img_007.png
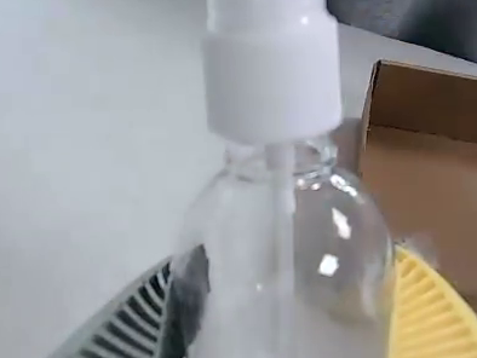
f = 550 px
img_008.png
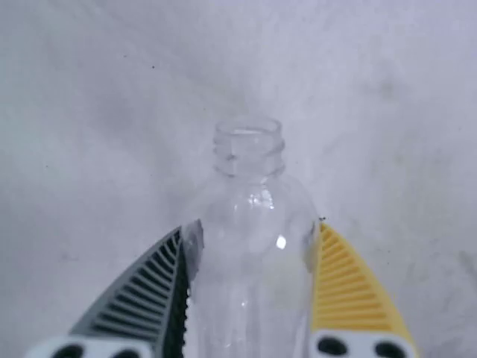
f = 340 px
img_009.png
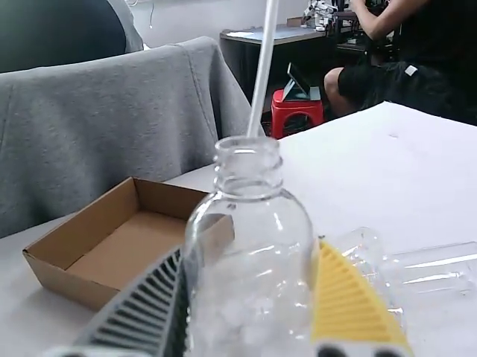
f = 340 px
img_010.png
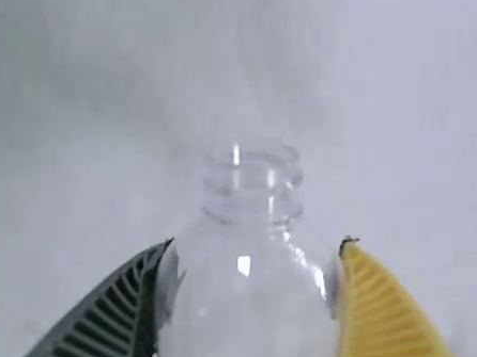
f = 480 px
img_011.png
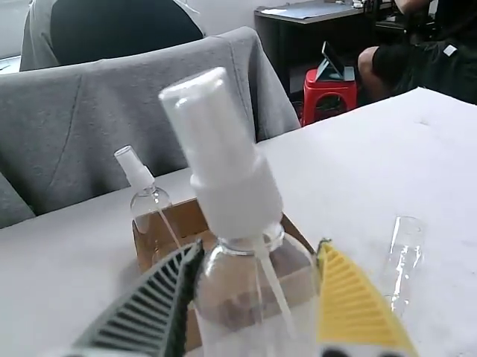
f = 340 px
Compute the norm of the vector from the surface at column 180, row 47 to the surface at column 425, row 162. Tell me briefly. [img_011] About 15.5 inches.
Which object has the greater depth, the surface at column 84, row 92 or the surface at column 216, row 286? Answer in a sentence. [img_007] That's the surface at column 84, row 92.
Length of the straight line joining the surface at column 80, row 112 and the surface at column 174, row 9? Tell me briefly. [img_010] approx 1.8 inches
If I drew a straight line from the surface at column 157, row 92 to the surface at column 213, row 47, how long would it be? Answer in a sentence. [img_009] It comes to 4.0 inches.
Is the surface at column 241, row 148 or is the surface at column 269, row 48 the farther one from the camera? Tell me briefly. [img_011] The surface at column 269, row 48.
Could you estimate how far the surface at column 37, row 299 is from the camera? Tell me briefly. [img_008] 6.6 inches, roughly.
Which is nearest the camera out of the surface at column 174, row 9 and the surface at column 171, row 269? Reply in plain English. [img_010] The surface at column 171, row 269, by the look of it.
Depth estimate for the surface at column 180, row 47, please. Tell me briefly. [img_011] Close to 19.1 inches.
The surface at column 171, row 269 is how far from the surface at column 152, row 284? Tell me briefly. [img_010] 0.2 inches
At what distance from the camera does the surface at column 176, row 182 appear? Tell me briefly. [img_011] About 20.9 inches.
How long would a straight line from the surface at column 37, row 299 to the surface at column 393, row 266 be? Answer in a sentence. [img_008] It comes to 7.1 inches.
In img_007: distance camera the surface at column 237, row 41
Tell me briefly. Estimated at 3.5 inches.
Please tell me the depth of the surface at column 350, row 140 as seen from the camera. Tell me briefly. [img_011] Around 22.5 inches.
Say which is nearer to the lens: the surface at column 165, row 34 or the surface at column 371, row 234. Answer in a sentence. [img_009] The closer one is the surface at column 371, row 234.
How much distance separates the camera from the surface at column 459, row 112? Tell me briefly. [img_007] About 13.9 inches.
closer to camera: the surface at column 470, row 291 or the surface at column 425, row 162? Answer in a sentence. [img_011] It looks like the surface at column 470, row 291 is nearer.
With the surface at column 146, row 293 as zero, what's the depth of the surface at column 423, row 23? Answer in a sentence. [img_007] That's about 13.0 inches.
